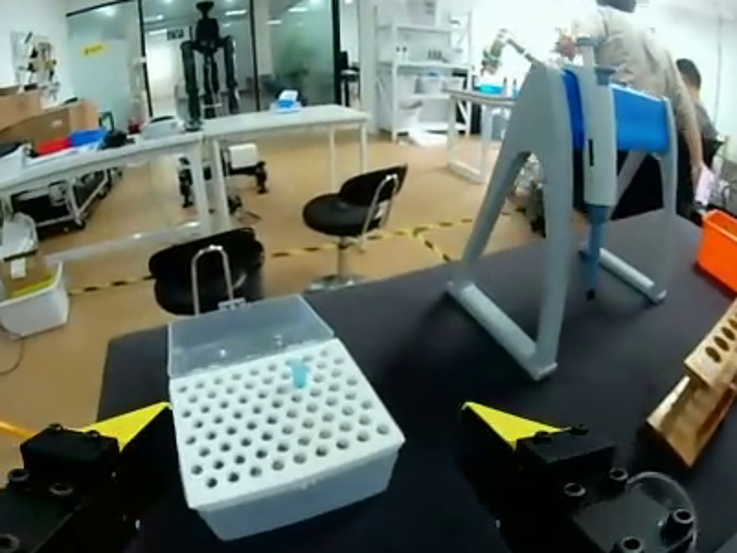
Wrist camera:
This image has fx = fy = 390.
How far away does the white tip box seen at (280,423) sit from the point where this was shot (metres)? Roughly is fine. Tell me briefly.
Answer: 0.2 metres from the camera.
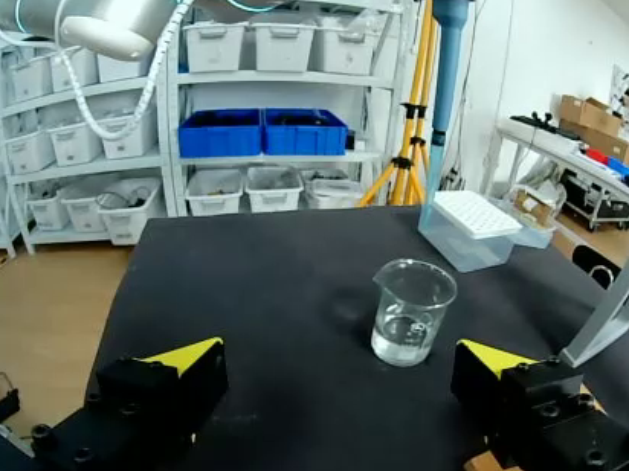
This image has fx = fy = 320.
How far away does the surface at (489,115) sit from the point where this was shot (metres)? Roughly is fine. Tell me briefly.
Answer: 2.3 metres from the camera.
